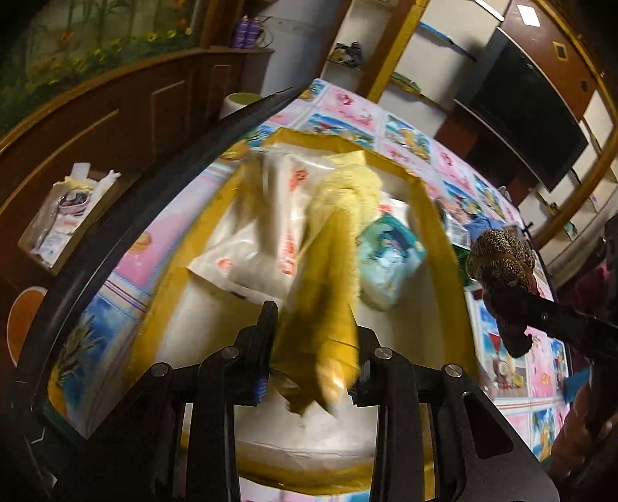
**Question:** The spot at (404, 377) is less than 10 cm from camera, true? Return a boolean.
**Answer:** true

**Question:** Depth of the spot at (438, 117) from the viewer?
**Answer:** 126.6 cm

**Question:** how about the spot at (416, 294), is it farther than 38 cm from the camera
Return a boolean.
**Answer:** false

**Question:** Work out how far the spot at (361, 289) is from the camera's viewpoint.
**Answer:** 17.1 cm

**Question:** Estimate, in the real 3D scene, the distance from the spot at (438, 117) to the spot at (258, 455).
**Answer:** 182.8 cm

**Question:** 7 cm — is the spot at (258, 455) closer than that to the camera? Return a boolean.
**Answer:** false

